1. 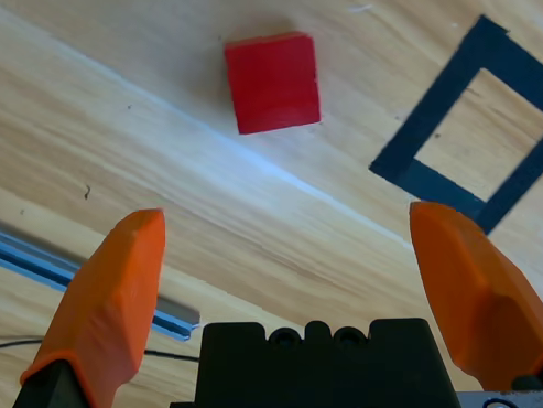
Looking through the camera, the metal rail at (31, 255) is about 25.0cm away.
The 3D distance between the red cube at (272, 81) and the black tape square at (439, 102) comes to 11.1cm.
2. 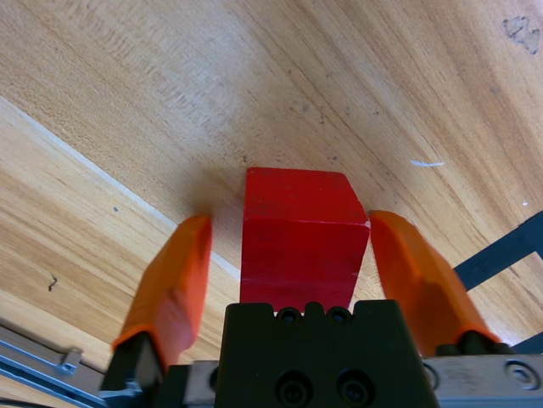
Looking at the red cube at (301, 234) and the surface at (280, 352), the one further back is the red cube at (301, 234).
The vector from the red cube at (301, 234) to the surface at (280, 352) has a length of 4.2cm.
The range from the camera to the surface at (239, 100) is 12.3cm.
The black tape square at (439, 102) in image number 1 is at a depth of 25.1cm.
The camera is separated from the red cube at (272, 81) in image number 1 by 19.6cm.
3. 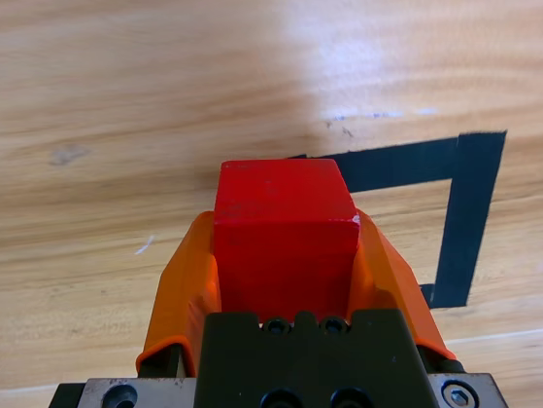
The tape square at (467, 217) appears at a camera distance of 18.2cm.
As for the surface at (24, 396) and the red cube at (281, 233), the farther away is the surface at (24, 396).
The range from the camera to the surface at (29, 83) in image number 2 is 11.7cm.
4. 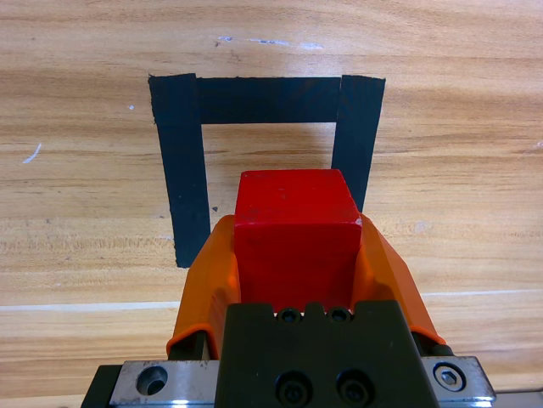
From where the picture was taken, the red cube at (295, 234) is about 10.8cm away.
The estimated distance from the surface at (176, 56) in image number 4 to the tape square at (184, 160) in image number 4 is 4.6cm.
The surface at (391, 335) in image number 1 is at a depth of 7.8cm.
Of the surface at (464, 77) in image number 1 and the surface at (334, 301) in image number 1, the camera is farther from the surface at (334, 301) in image number 1.
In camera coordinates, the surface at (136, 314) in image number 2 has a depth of 9.0cm.
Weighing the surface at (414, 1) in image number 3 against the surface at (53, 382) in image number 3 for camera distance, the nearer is the surface at (414, 1) in image number 3.
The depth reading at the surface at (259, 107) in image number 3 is 14.7cm.
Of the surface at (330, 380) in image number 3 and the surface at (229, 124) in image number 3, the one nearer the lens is the surface at (330, 380) in image number 3.
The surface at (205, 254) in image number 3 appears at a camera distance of 11.3cm.
